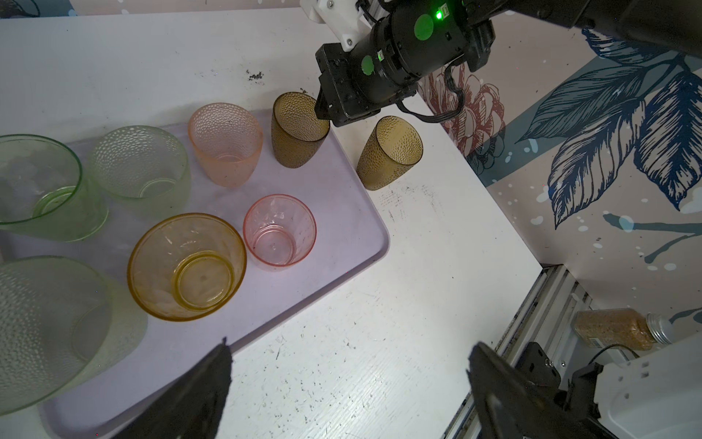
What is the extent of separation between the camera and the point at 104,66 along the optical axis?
1.060ft

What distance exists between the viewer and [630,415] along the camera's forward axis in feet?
0.783

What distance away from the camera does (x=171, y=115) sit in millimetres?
333

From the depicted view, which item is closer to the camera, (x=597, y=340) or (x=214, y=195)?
(x=214, y=195)

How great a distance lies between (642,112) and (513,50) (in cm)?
21.1

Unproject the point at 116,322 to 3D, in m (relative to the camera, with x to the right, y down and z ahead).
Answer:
(-0.154, 0.067, 0.163)

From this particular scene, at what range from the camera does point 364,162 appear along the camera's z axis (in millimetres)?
373

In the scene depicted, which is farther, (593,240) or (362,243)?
(593,240)

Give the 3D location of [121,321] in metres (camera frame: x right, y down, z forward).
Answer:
(-0.157, 0.070, 0.170)

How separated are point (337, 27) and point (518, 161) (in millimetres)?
469

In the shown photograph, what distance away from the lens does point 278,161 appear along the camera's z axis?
362 millimetres

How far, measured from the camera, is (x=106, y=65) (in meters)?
0.325

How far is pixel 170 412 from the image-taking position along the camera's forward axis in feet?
0.209

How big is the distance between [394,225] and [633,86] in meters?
0.394

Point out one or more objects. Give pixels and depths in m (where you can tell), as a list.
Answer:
- dark brown glass [298,131]
- lavender tray [342,212]: 0.378 m

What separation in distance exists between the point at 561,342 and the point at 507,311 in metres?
0.128

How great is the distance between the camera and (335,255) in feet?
1.148

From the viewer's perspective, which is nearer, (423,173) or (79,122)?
(79,122)
